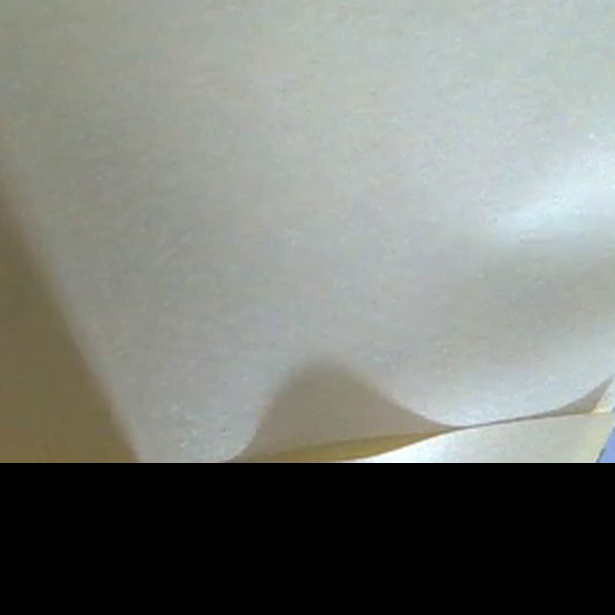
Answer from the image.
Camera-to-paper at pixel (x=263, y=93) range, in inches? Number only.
2.7
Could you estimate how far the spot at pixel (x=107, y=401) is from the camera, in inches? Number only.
2.8
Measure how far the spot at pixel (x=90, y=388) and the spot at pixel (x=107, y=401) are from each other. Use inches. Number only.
0.1
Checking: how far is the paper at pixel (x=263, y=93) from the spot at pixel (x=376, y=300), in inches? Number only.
1.0
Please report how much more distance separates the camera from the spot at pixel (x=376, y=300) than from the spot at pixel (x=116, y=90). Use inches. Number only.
1.0
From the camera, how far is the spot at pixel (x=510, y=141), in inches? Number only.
3.5
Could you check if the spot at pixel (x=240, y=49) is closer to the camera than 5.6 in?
yes
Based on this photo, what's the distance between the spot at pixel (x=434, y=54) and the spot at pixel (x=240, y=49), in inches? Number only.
0.7
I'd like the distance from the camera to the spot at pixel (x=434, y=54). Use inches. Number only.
3.0
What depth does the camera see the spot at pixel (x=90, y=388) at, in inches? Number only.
2.8
